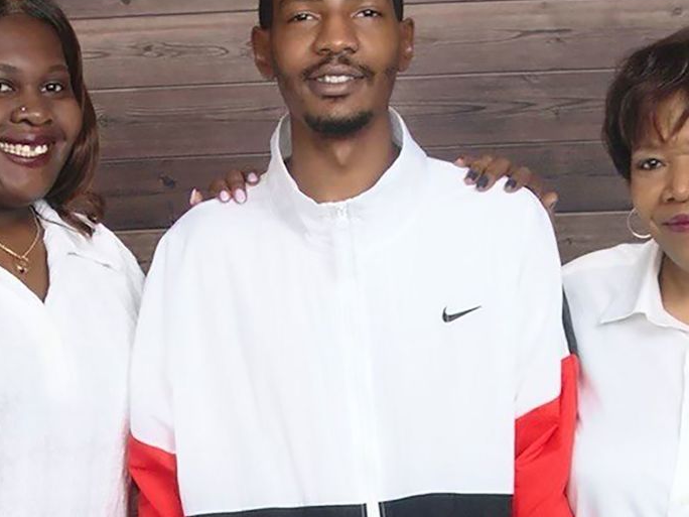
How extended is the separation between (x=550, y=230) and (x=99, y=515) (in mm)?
698

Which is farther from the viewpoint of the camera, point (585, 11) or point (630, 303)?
point (585, 11)

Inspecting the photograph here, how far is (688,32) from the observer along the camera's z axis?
185cm

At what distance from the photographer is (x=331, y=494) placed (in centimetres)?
178

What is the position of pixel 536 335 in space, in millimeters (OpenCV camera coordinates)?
(248, 99, 1825)

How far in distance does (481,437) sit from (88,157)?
67cm

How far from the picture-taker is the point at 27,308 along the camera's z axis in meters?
1.74

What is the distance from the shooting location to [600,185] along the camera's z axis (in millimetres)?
3236

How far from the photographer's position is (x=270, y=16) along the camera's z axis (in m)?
1.96

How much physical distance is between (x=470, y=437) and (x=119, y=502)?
464 mm

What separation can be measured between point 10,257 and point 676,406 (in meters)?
0.87

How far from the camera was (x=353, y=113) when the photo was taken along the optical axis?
184 cm

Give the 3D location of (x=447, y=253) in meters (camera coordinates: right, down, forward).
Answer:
(0.14, -0.01, 1.85)

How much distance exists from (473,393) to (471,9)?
5.25ft

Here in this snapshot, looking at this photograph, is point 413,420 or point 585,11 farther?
point 585,11

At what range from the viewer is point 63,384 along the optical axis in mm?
1729

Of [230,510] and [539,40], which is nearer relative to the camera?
[230,510]

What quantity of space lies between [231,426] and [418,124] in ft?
4.95

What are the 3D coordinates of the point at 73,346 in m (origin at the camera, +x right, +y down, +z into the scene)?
(-0.34, 0.11, 1.77)

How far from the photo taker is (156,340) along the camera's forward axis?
185 cm

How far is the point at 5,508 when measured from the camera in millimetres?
1687
